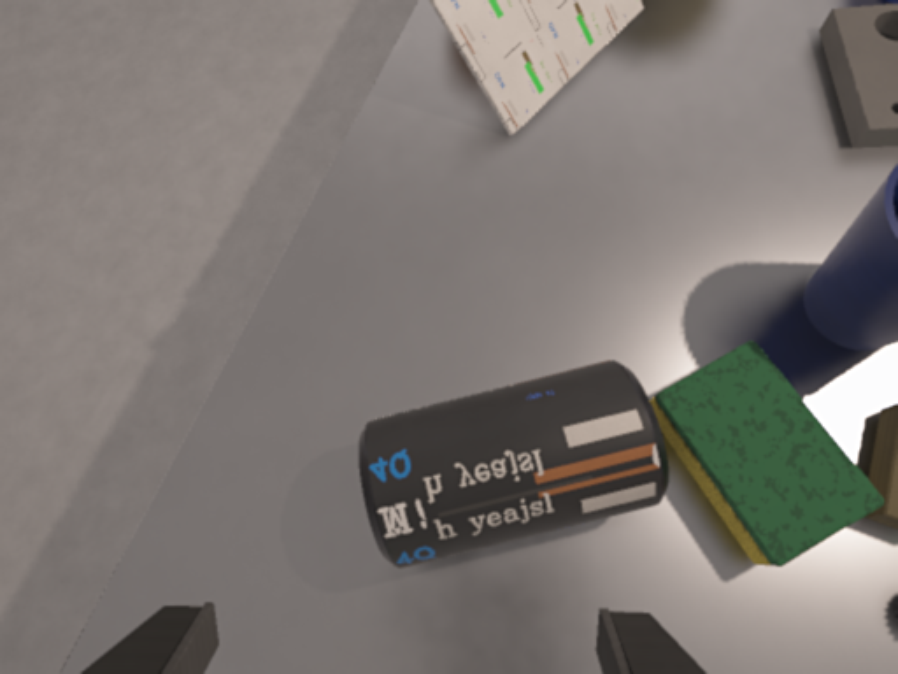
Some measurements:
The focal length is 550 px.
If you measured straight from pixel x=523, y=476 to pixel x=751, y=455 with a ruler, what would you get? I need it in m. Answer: 0.111m
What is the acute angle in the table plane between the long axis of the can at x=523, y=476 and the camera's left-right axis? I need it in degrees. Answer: 13°
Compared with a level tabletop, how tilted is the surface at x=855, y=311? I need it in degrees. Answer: 83°
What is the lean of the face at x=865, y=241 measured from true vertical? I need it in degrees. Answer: 7°
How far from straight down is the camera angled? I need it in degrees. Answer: 21°
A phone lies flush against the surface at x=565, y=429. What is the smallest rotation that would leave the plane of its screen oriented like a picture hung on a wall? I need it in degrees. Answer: 86°
